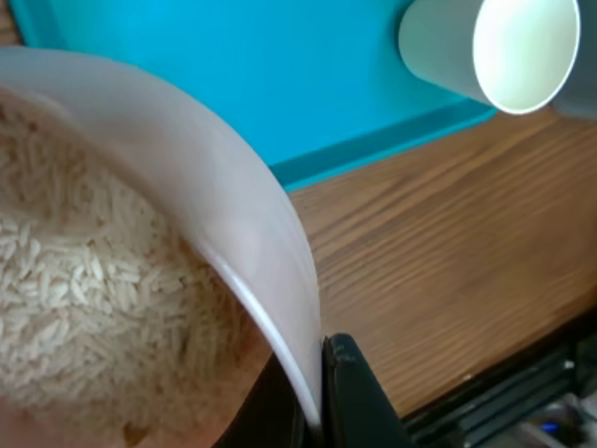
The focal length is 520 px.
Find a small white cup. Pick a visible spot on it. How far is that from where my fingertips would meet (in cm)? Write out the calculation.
Where the fingertips would meet: at (313, 354), depth ≈ 9.5 cm
Small white cup: at (520, 39), depth ≈ 30.9 cm
Forward = object depth − fingertip depth = 30.9 − 9.5 = 21.4 cm
Right of the fingertips ≈ 12.1 cm
Down from the fingertips ≈ -11.2 cm
Distance = √(forward² + right² + down²) = √(21.4² + 12.1² + (-11.2)²) = 27.0 cm
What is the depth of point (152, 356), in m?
0.107
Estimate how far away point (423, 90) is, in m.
0.355
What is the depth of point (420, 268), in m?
0.399
